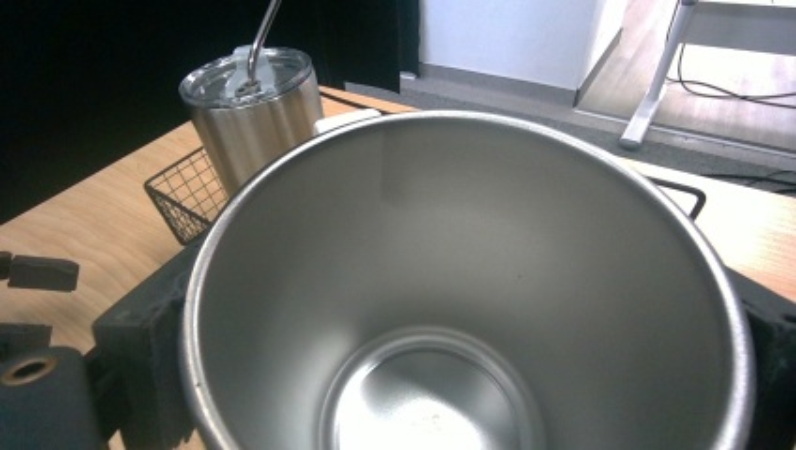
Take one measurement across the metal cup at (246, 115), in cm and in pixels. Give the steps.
True span ~ 8.1 cm
Edges: (202, 137), (315, 83)
Span in pixels = sqrt((315 - 202)**2 + (137 - 83)**2) = 125 px
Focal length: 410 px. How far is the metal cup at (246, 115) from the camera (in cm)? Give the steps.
Depth = focal length * true span / span in pixels = 410 * 8.1 / 125 = 26.6 cm
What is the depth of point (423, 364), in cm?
11.1
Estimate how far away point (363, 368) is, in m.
0.109
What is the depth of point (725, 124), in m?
1.617
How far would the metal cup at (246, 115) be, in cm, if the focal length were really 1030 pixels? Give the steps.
Depth = focal length * true span / span in pixels = 1030 * 8.1 / 125 = 66.7 cm
